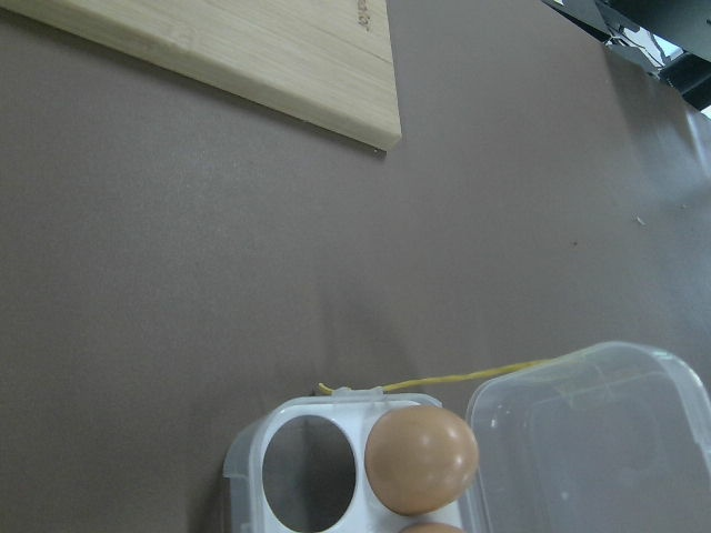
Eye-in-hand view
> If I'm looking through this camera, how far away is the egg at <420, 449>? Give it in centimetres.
20.3cm
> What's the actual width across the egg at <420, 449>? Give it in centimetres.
4.6cm
